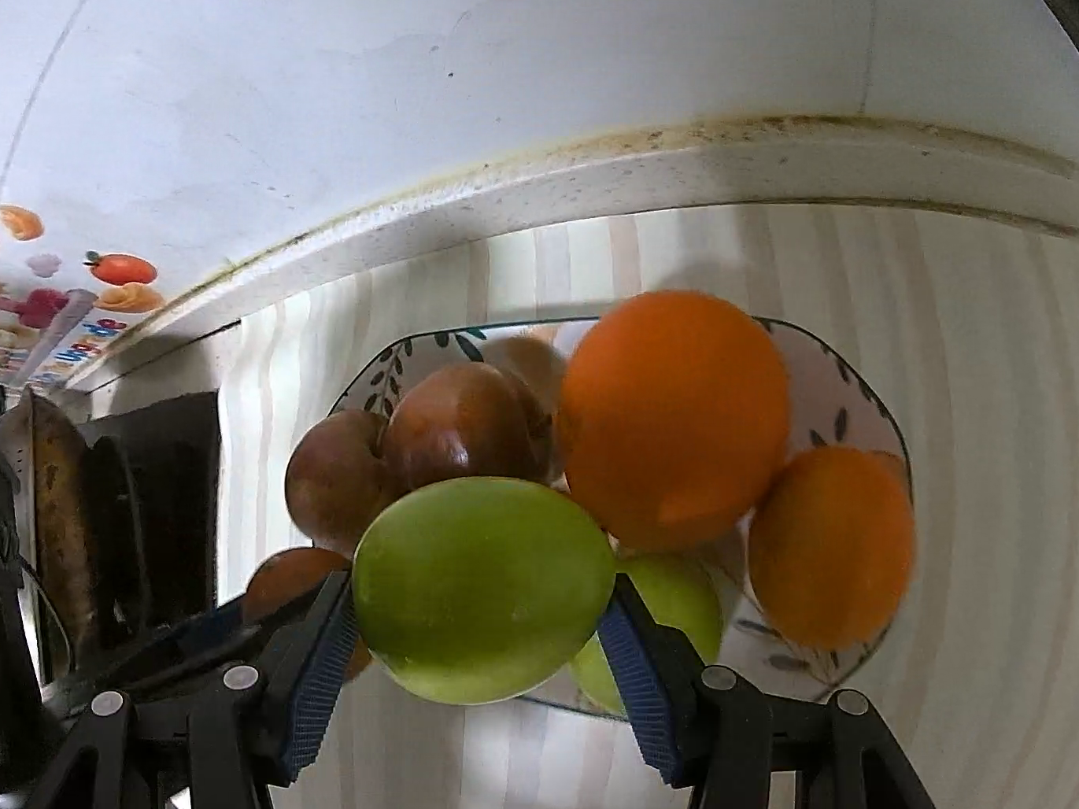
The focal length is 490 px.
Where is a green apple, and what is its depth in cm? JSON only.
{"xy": [482, 581], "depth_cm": 8.7}
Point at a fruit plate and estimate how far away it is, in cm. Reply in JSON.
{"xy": [836, 407], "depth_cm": 13.6}
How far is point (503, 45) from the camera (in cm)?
11.7
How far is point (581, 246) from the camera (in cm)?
20.9
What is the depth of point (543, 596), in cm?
8.8
